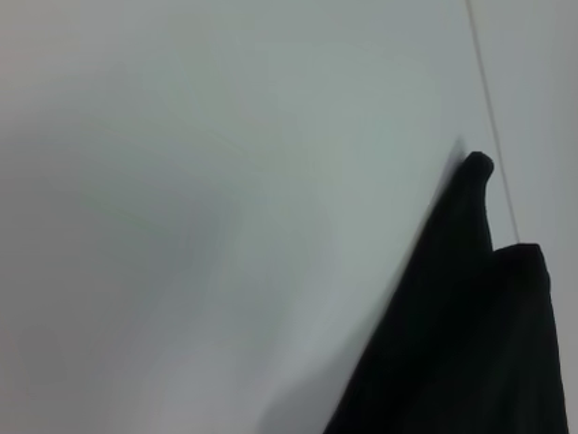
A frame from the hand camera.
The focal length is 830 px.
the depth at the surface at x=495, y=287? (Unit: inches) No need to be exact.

Close to 13 in.

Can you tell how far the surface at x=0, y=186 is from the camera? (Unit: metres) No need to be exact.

Depth: 0.13 m.

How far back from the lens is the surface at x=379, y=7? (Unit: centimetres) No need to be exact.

27 cm.

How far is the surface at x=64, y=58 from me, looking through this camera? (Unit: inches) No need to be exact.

It's 6 in away.

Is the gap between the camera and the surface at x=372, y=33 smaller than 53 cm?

Yes.

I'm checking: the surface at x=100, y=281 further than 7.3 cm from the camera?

Yes.

